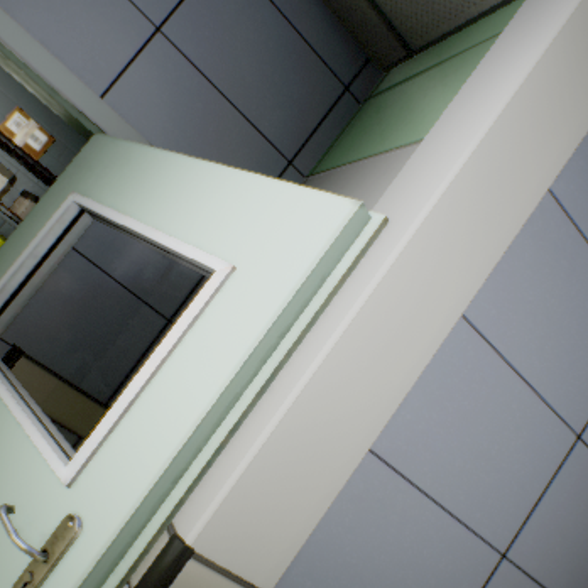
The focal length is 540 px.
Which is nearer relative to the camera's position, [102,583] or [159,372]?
[102,583]

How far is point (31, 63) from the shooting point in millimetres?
2211

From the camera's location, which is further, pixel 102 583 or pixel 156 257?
pixel 156 257

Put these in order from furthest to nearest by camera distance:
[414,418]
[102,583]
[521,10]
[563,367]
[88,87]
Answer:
[88,87], [521,10], [563,367], [414,418], [102,583]

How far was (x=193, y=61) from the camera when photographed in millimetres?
2512

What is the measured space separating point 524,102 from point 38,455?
1661 mm

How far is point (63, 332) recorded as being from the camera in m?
2.32

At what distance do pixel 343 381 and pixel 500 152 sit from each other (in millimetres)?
794

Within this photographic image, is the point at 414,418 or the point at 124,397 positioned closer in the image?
the point at 124,397

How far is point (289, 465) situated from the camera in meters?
1.39

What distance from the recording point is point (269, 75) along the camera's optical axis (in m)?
2.67

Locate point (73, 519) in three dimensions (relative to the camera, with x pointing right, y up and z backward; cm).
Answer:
(-50, -51, -115)

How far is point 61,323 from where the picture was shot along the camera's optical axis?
2.31 metres

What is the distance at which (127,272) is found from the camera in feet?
7.95

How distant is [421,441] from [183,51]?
195cm

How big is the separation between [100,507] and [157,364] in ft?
1.17

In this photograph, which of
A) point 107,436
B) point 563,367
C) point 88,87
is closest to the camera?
point 107,436

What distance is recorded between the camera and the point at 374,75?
2.91 meters

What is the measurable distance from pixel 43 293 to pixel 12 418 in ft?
2.99

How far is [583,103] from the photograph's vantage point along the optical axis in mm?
1738

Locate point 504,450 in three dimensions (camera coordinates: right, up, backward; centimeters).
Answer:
(68, -52, -175)

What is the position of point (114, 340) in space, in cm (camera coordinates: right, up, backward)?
(-82, -22, -241)

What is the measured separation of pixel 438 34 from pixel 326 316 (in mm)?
1612
